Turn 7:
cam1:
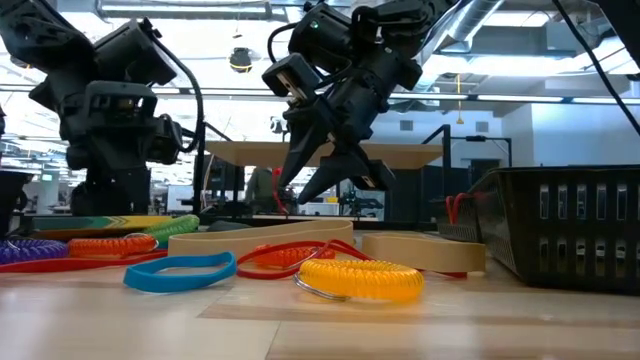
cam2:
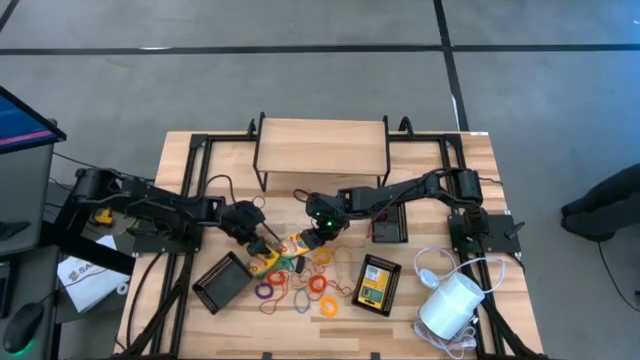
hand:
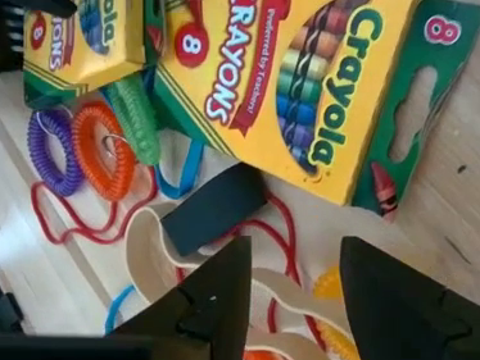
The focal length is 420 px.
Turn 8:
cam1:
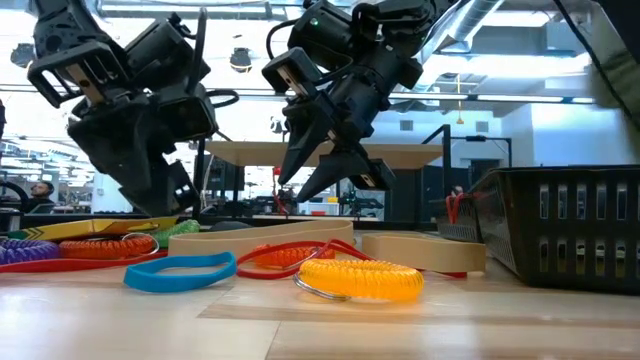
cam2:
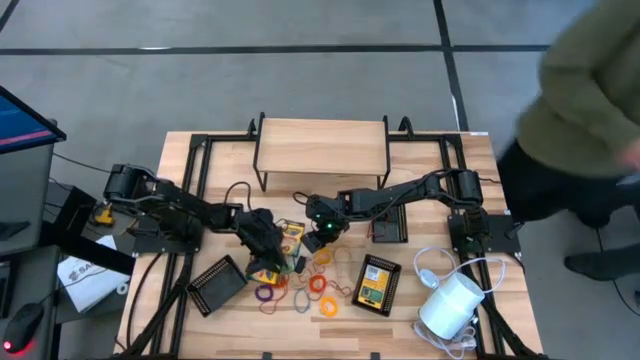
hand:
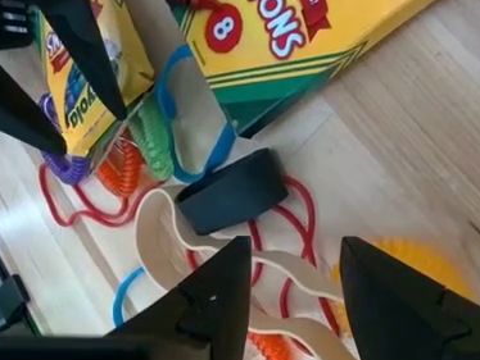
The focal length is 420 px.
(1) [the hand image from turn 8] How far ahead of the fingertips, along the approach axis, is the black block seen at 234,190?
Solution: 2.0 in
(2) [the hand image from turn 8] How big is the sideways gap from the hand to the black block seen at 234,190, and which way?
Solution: Left 0.8 in
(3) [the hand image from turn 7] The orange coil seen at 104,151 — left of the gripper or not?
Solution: Yep
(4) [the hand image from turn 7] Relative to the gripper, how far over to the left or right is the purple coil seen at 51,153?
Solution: Left 5.6 in
